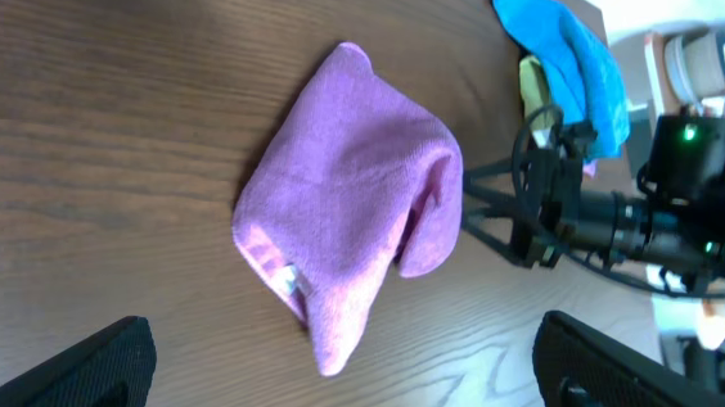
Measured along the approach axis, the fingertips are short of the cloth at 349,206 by 17.9cm.
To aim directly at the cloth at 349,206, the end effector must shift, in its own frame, down.
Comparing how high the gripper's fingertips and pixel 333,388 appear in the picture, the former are higher.
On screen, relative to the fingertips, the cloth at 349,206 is higher.
